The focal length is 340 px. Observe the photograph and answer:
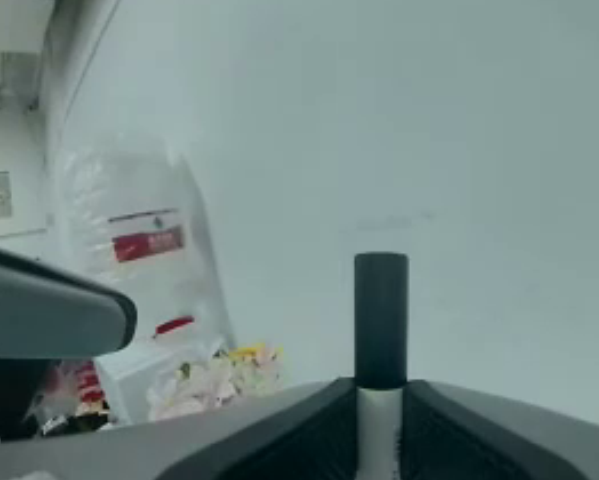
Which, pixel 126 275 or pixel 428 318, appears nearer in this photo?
pixel 428 318

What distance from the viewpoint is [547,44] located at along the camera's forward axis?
26.3 cm

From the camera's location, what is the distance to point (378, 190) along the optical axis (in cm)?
46.6

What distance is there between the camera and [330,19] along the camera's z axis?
47.3 cm

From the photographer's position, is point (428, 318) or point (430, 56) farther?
point (428, 318)

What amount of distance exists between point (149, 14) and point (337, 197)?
3.202 feet

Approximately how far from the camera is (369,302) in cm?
11.2

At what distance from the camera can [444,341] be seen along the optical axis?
427 mm

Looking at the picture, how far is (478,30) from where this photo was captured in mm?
316

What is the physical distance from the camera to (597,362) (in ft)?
0.908

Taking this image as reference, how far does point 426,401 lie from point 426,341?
1.297ft

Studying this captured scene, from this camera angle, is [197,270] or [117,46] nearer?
[197,270]

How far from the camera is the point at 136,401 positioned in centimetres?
68.8

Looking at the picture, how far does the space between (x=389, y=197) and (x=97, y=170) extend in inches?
25.86

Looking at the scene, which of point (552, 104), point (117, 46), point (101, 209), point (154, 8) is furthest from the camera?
point (117, 46)

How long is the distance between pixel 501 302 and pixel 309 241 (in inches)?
12.87

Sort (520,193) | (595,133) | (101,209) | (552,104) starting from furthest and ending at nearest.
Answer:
(101,209) → (520,193) → (552,104) → (595,133)

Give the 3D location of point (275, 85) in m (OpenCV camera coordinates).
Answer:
(-0.051, -0.271, 0.589)

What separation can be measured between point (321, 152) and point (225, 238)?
35.9 centimetres

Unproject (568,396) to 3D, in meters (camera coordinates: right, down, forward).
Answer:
(0.302, 0.194, 0.307)

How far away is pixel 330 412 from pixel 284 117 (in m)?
0.555

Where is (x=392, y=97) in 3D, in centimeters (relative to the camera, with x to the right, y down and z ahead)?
(11.6, -19.0, 42.1)

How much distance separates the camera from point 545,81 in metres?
0.275
